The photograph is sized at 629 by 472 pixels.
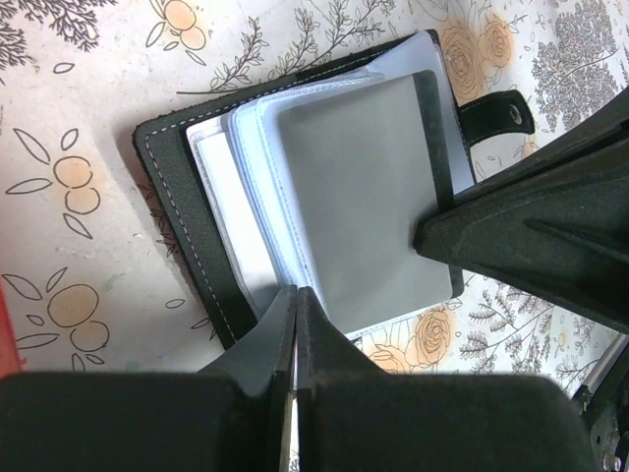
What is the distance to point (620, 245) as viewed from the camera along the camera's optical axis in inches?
5.31

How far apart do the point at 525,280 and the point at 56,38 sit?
0.16 m

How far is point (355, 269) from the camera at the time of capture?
0.15 m

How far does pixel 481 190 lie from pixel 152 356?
0.407ft

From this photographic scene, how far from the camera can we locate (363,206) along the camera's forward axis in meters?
0.15

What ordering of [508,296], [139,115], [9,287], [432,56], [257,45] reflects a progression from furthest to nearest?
[508,296]
[432,56]
[257,45]
[139,115]
[9,287]

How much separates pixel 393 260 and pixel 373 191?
2.7 centimetres

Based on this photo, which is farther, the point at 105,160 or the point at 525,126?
the point at 525,126

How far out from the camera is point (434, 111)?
147 millimetres

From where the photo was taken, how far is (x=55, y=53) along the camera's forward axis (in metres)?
0.11

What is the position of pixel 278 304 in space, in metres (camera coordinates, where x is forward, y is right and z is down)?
(0.120, -0.010, 0.019)

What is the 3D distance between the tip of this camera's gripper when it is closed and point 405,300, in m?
0.04

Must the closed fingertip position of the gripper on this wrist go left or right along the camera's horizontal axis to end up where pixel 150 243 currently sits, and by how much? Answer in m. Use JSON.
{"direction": "left", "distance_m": 0.044}

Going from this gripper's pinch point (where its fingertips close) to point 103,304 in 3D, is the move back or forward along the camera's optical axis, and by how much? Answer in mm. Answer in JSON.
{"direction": "back", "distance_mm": 31}

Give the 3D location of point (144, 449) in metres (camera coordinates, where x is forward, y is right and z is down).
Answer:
(0.029, -0.012, 0.015)

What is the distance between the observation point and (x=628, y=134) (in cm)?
13.8

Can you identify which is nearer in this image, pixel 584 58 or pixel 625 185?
pixel 625 185

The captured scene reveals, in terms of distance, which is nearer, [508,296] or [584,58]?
[508,296]

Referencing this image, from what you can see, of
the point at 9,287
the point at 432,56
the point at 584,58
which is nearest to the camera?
the point at 9,287

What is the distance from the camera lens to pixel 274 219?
13.8 cm

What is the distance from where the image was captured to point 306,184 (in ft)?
0.46

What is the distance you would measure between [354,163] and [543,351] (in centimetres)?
21.1

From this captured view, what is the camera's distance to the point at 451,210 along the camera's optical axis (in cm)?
14.8

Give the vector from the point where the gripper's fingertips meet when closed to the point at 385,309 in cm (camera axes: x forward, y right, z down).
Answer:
(1.3, 3.3, 0.8)

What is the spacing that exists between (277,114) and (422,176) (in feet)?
0.18

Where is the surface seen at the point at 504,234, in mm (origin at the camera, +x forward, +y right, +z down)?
(140, 62, 0)

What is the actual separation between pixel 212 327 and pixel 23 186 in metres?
0.07
